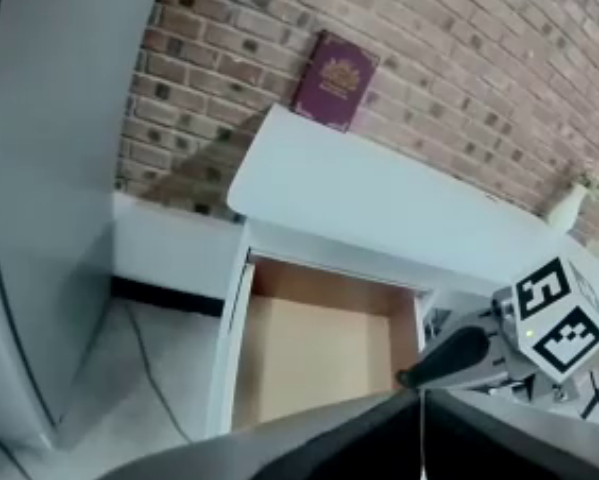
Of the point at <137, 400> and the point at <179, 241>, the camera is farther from the point at <179, 241>.
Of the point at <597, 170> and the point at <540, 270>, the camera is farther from the point at <597, 170>.
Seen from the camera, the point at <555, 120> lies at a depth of 0.812 m.
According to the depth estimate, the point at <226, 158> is 0.899 m from the camera.
